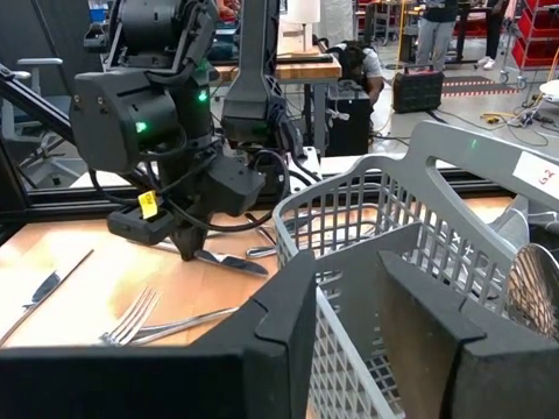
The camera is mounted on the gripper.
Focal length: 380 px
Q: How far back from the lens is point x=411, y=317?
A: 75 millimetres
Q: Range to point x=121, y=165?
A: 307 millimetres
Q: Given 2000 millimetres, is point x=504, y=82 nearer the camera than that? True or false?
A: false
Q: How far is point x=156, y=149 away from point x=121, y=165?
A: 33 millimetres
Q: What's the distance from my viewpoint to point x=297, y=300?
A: 73 millimetres
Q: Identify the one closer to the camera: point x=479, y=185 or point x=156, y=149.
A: point x=156, y=149
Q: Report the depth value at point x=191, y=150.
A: 369 millimetres
